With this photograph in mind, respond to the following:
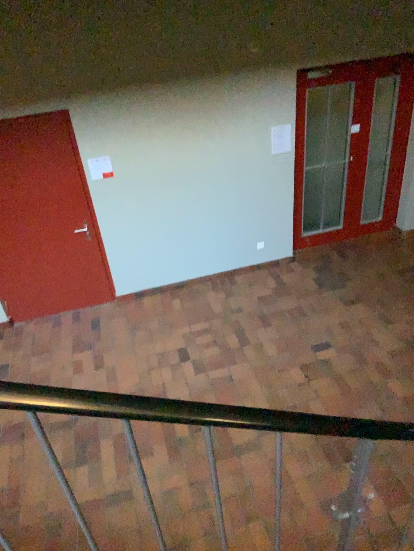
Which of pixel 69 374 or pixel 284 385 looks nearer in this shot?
pixel 284 385

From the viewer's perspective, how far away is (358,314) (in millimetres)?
4734

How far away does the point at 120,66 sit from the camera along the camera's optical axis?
402 cm

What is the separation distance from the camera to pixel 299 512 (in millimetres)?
3008

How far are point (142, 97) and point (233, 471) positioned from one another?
327 cm

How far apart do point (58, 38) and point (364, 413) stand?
3950mm

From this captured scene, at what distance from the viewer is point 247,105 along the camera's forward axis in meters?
4.52

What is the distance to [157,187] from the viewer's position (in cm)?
472

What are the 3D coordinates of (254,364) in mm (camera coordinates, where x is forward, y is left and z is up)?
(4281, -451, -880)

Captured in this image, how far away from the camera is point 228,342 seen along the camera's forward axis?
179 inches

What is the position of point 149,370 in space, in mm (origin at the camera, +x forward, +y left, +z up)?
(4336, 540, -952)

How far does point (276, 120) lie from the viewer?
4.66 m

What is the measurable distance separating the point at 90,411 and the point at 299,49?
4.55 m

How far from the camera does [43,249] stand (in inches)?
189

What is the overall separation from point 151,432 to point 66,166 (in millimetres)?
2563

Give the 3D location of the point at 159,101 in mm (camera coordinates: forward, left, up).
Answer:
(4273, 432, 1570)

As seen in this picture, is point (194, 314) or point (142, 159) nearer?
point (142, 159)

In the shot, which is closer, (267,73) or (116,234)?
(267,73)

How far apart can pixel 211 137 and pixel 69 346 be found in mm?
2576

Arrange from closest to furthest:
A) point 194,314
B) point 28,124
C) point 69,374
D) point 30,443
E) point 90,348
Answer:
point 30,443
point 28,124
point 69,374
point 90,348
point 194,314

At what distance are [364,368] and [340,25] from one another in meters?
3.09

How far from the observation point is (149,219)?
489cm

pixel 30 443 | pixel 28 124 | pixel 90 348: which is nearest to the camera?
pixel 30 443
